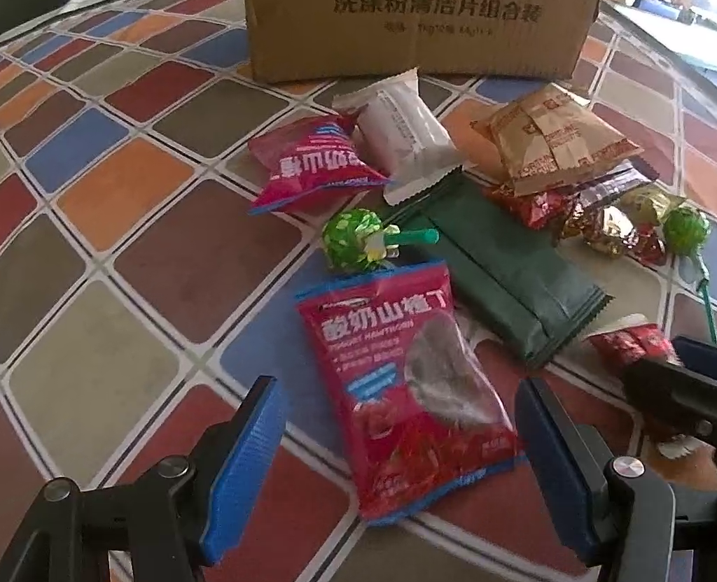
Input: Of the surface at (391, 55) and the surface at (307, 182), which sits deeper in the scene? Return JSON.
Output: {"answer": "surface at (391, 55)"}
Input: Would the surface at (355, 98) be more than 47 cm from the camera in this shot? Return JSON.
Output: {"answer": false}
Input: What's the z-distance of the surface at (649, 41) from the camera, in centimeters? Return JSON.
Output: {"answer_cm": 35.8}
Input: Would you say the surface at (428, 189) or the surface at (192, 31) is farther from the camera? Return JSON.
Output: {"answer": "surface at (192, 31)"}
Input: I want to know how far the surface at (297, 468) is from the camera. Give it in centimeters. Return JSON.
Output: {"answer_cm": 12.7}
Input: Estimate the real-world distance between the surface at (355, 98) and the surface at (297, 468). Give it in centimeters. Return JSON.
Output: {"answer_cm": 16.1}
